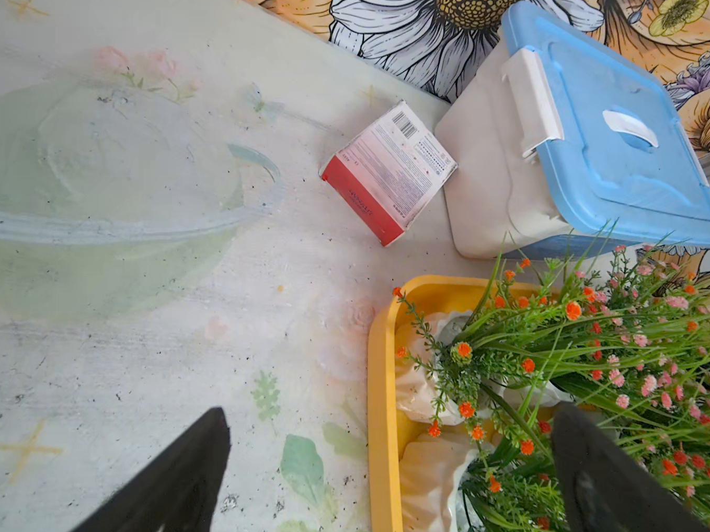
**Question:** Of two statements, 'the potted gypsophila is left of the centre' and 'the potted gypsophila is right of the centre', which is false, the first or the second?
**Answer:** the first

**Question:** If a tool sits on the left side of the blue lid in the camera's view and pushes it sideways, will the blue lid move away from the gripper?
**Answer:** yes

**Question:** For the longest reach from an image edge to the potted gypsophila, should the arm enter from the left or right edge?
**Answer:** left

